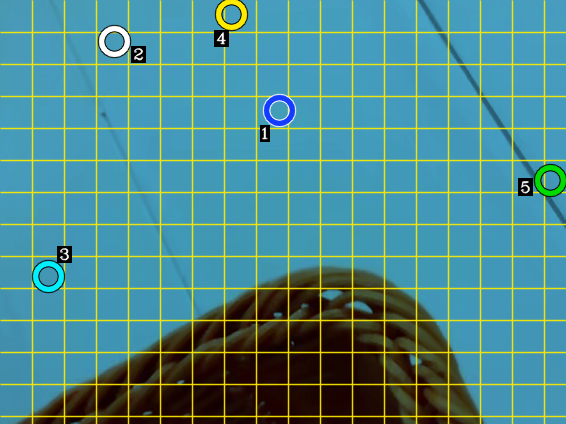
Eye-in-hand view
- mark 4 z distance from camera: 661 mm.
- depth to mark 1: 628 mm.
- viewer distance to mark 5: 523 mm.
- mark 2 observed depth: 714 mm.
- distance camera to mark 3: 715 mm.
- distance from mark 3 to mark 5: 421 mm.
